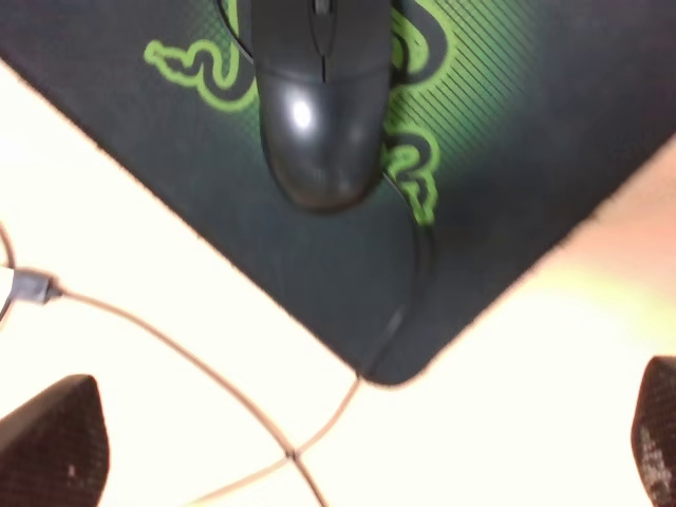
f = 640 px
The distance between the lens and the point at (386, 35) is 26.4 centimeters.
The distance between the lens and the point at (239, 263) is 31.4 centimeters.
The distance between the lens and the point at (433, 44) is 29.3 centimeters.
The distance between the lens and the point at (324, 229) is 31.1 centimeters.
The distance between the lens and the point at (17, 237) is 30.7 centimeters.
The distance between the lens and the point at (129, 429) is 10.0 centimeters.
